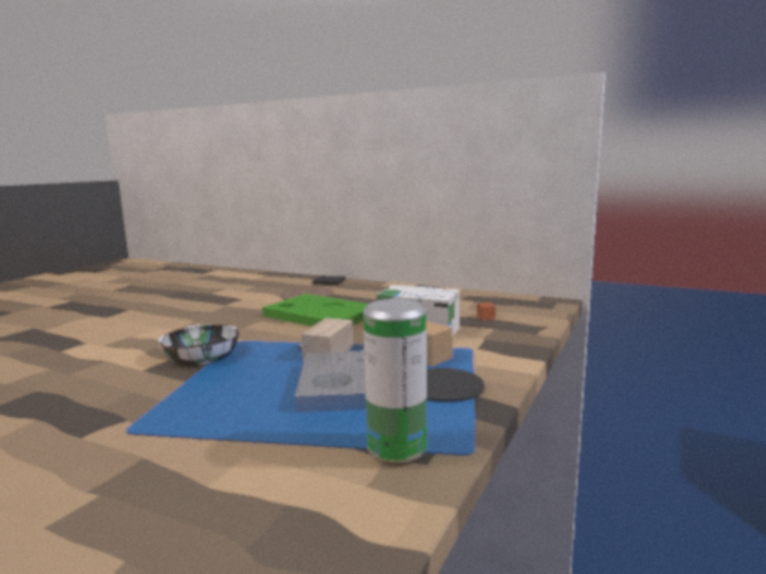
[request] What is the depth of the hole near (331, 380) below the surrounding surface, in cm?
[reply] 1 cm
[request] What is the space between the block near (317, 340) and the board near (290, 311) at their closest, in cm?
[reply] 6 cm
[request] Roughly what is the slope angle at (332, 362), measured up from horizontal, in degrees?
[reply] 0 deg
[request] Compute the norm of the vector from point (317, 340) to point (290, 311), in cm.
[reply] 21 cm
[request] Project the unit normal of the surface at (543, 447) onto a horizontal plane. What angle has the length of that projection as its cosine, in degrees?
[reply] 0 deg
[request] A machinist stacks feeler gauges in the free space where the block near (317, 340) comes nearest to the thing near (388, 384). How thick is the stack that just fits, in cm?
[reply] 20 cm
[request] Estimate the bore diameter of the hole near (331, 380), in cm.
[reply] 4 cm
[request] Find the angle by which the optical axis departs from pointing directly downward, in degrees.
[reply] 77 deg
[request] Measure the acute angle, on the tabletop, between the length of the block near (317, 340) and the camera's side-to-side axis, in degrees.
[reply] 70 deg
